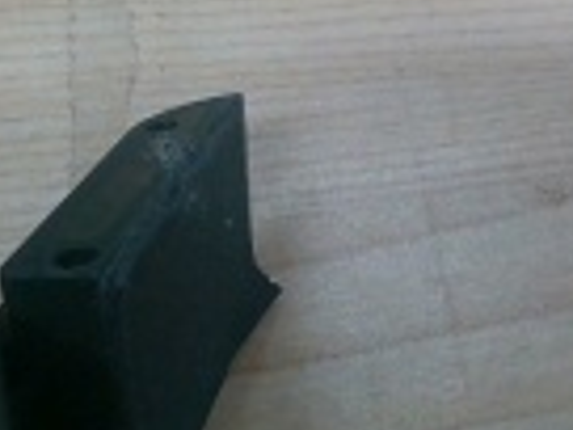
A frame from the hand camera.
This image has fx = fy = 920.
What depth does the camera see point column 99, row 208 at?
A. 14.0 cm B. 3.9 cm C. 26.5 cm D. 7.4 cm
D.
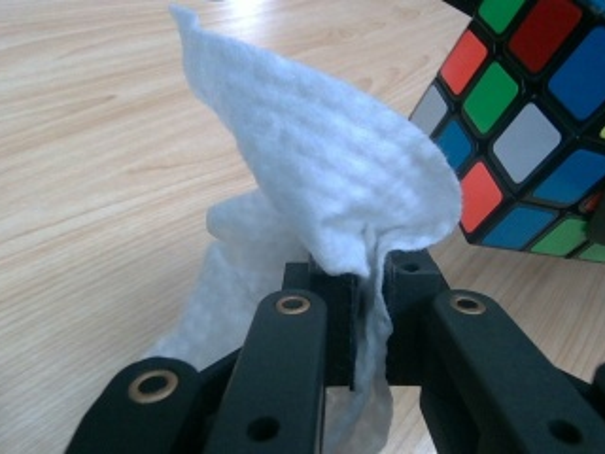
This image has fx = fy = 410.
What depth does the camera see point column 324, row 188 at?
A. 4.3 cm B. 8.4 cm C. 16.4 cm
B.
